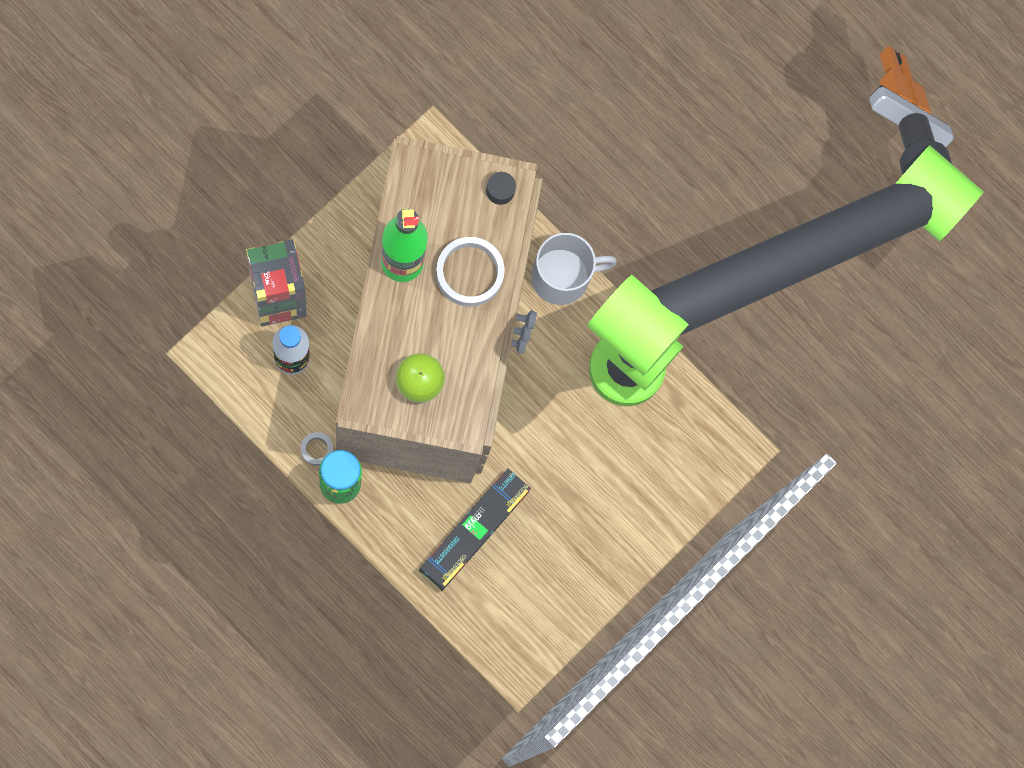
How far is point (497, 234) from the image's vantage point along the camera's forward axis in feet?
11.229

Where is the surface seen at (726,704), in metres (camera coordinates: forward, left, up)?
(4.366, -0.381, -0.569)

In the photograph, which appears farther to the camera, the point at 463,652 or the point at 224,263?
the point at 224,263

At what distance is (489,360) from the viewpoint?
3.389m

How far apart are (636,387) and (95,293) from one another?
4.027 feet

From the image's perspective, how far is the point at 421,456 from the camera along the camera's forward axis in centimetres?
347.3

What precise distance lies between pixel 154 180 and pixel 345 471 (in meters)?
1.177

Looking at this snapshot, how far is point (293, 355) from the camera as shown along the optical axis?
352.7 centimetres

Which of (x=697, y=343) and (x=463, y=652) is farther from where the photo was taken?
(x=697, y=343)

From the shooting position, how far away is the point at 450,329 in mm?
3393

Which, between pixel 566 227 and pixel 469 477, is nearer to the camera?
pixel 469 477

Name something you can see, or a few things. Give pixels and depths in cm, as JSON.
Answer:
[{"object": "mug", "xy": [566, 268], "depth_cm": 370.0}]

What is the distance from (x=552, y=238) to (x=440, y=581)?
52.9cm

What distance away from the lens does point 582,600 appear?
3.614 meters

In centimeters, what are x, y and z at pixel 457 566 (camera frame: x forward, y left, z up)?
(357.1, 7.9, -26.5)

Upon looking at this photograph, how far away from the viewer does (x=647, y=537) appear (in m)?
3.638

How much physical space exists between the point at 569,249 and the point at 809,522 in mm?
979

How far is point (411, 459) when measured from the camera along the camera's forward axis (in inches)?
138.44
